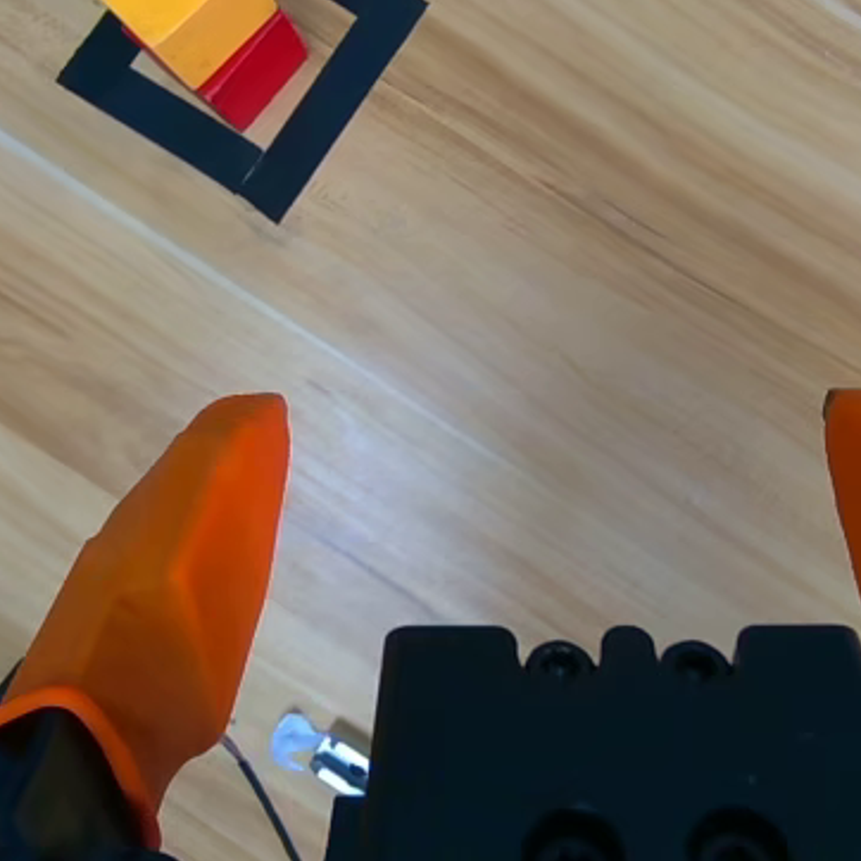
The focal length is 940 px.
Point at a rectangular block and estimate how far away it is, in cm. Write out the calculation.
Pixel: (269, 60)
Opposite edges: (217, 113), (299, 33)
Span in the image = √((299 - 217)² + (113 - 33)²) = 115 px
Real span ≈ 4.1 cm
Distance from the camera = focal length · real span / span in the image = 940 · 4.1 / 115 = 33.5 cm
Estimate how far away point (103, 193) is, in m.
0.35
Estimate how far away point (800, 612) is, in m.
0.35
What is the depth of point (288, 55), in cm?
33.9
